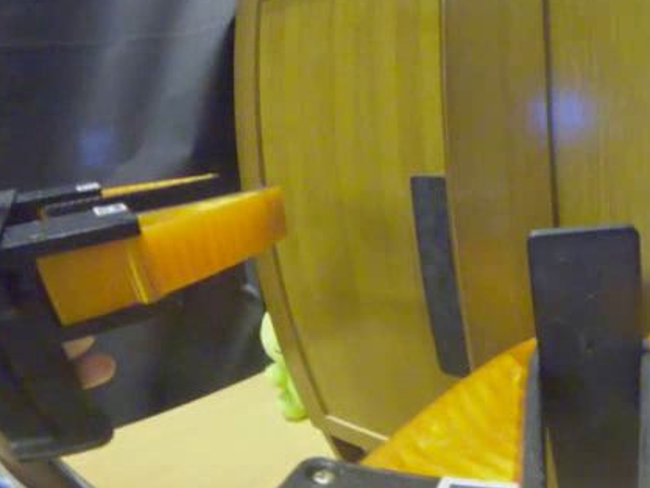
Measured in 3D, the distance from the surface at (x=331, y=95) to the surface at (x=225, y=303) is 70 centimetres.
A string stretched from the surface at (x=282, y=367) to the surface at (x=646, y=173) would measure 59 centimetres.
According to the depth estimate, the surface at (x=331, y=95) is 36 centimetres from the camera.
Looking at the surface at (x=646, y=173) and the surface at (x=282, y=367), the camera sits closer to the surface at (x=646, y=173).
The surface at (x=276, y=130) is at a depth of 41 centimetres.
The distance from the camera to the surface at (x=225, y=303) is 97 centimetres.
